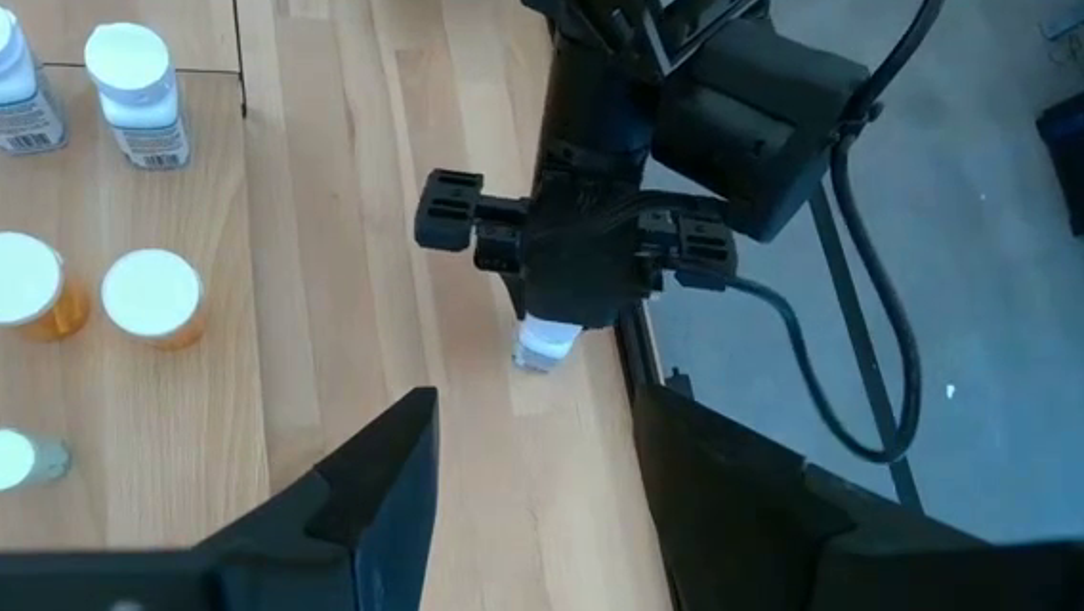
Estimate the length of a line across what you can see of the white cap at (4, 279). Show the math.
True size ≈ 4.6 cm
Opposite edges: (4, 231), (4, 325)
Apparent size = 325 - 231 = 94 px
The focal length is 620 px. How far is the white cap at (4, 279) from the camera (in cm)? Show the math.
Depth = focal length · true size / apparent size = 620 · 4.6 / 94 = 30.3 cm
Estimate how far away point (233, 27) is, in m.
0.470
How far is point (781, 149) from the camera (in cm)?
23.1
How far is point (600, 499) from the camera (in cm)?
47.3
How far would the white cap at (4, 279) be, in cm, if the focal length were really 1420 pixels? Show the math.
Depth = focal length · true size / apparent size = 1420 · 4.6 / 94 = 69.5 cm
